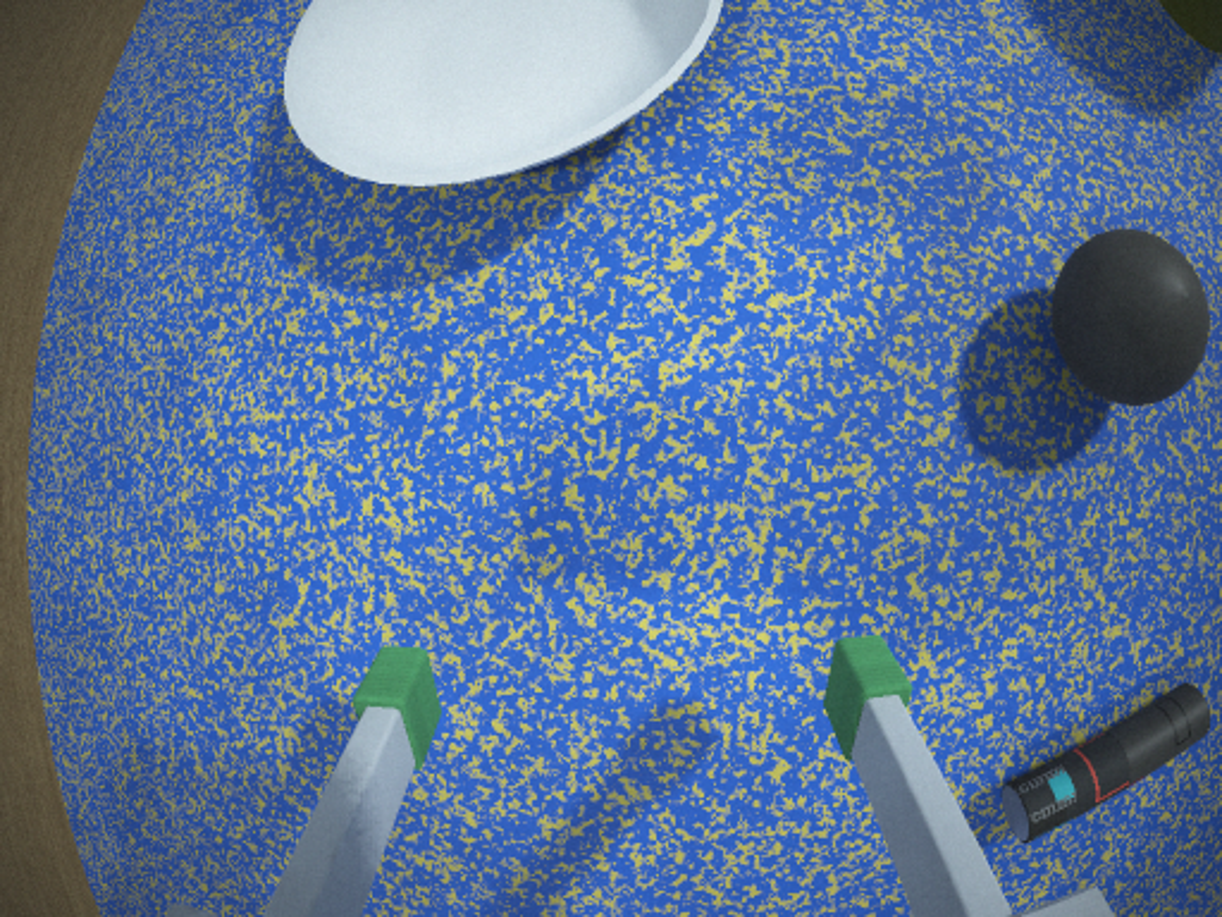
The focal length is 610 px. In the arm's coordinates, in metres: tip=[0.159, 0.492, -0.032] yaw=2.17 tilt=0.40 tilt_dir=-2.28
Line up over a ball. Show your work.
Ball: pixel (1130, 316)
Going straight down, the gripper lands at: (649, 636)
Error right in the picture ≈ 0.107 m
Error up in the picture ≈ 0.066 m
Picture right, in the arm's axes = (cos(yaw), sin(yaw)) = (cos(2.17), sin(2.17)) = (-0.564, 0.826)
Picture up, in the arm's axes = (-sin(yaw), cos(yaw)) = (-0.826, -0.564)
Move = error right · picture right + error up · picture up = 0.107 · (-0.564, 0.826) + 0.066 · (-0.826, -0.564) = (-0.115, 0.051) m
Goal = tip + move = (0.159, 0.492) + (-0.115, 0.051) = (0.044, 0.543) m
Distance to move = √((-0.115)² + 0.051²) = 0.126 m
Lined up before moving (within 0.02 m)? 0.126 ≥ 0.02, so no
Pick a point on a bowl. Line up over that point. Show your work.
Bowl: pixel (478, 79)
Going straight down, the gripper lands at: (649, 636)
Error right in the picture ≈ -0.044 m
Error up in the picture ≈ 0.154 m
Picture right, in the arm's axes = (cos(yaw), sin(yaw)) = (cos(2.17), sin(2.17)) = (-0.564, 0.826)
Picture up, in the arm's axes = (-sin(yaw), cos(yaw)) = (-0.826, -0.564)
Move = error right · picture right + error up · picture up = -0.044 · (-0.564, 0.826) + 0.154 · (-0.826, -0.564) = (-0.102, -0.123) m
Goal = tip + move = (0.159, 0.492) + (-0.102, -0.123) = (0.057, 0.369) m
Distance to move = √((-0.102)² + (-0.123)²) = 0.160 m
Lined up before moving (within 0.02 m)? 0.160 ≥ 0.02, so no
